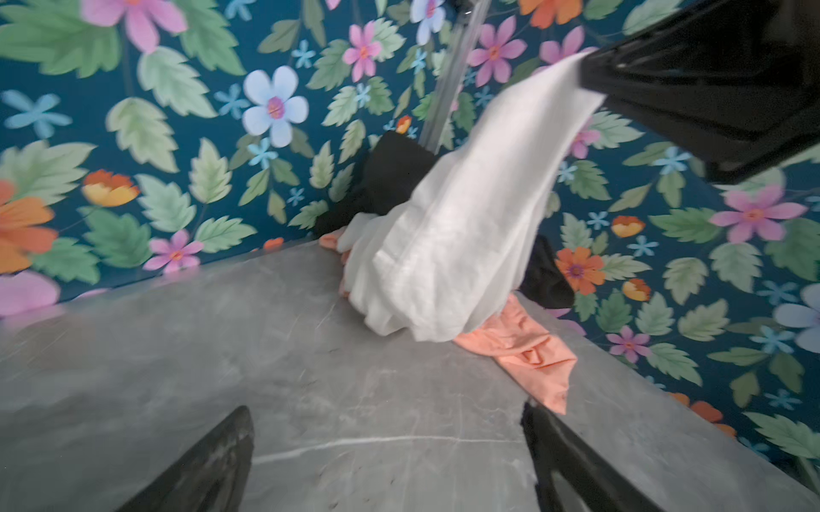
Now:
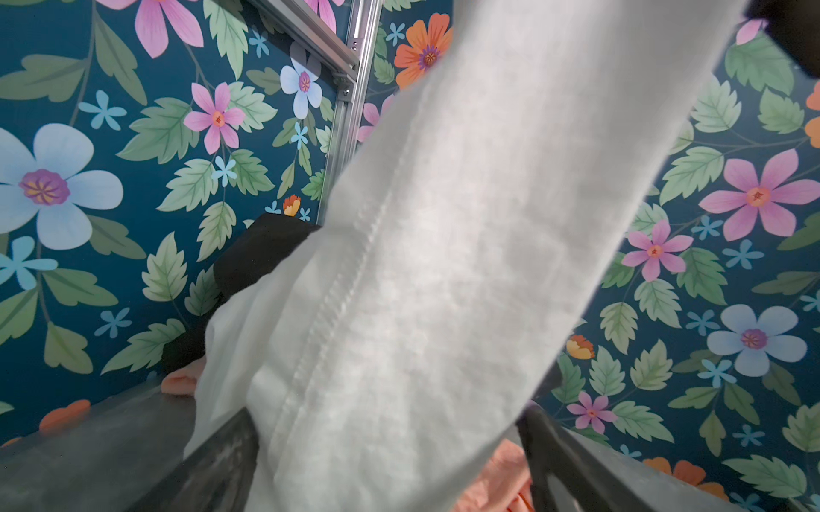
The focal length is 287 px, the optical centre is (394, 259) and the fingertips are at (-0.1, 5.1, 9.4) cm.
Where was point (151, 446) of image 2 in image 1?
[317, 269]
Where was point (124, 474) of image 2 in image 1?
[308, 277]
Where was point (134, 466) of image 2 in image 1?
[311, 275]
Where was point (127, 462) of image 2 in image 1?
[309, 273]
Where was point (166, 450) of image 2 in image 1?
[325, 273]
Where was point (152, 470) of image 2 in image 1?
[321, 279]
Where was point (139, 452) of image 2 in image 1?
[312, 270]
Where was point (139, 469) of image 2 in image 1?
[314, 277]
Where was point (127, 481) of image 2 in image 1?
[310, 280]
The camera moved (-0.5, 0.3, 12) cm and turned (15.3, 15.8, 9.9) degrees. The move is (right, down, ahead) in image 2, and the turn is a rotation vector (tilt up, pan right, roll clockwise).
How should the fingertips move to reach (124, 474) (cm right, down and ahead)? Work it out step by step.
Same point in image 1: (308, 277)
Lens distortion: small
Corrected for the turn = (308, 277) rotated by (-15.3, -15.8, -9.9) degrees = (215, 392)
Disparity in x = 215 - 124 = 91 px
Pixels from centre = 215 - 394 = -179 px
Depth = (focal length × move right - pixels from centre × move ahead) / disparity = (287 × (-0.5) - (-179) × 12) / 91 = (-143.5 - (-2148)) / 91 = 2004.5 / 91 = 22.0 cm
Right of the camera ≈ -20.7 cm
Down from the camera ≈ 15.5 cm
Offset = (right, down, depth) - fingertips = (-20.7, 15.5, 22.0) - (-0.1, 5.1, 9.4) = (-20.6, 10.4, 12.6) cm
Would closing now pinch that exact spot? no
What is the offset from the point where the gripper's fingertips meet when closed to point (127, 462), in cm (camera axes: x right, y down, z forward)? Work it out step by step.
Same point in image 1: (309, 273)
Lens distortion: small
Corrected for the turn = (309, 273) rotated by (-15.3, -15.8, -9.9) degrees = (216, 386)
Disparity in x = 216 - 127 = 89 px
Pixels from centre = 216 - 394 = -178 px
Depth = (focal length × move right - pixels from centre × move ahead) / disparity = (287 × (-0.5) - (-178) × 12) / 89 = (-143.5 - (-2136)) / 89 = 1992.5 / 89 = 22.4 cm
Right of the camera ≈ -20.8 cm
Down from the camera ≈ 14.9 cm
Offset = (right, down, depth) - fingertips = (-20.8, 14.9, 22.4) - (-0.1, 5.1, 9.4) = (-20.7, 9.8, 13.0) cm
Would closing now pinch that exact spot? no
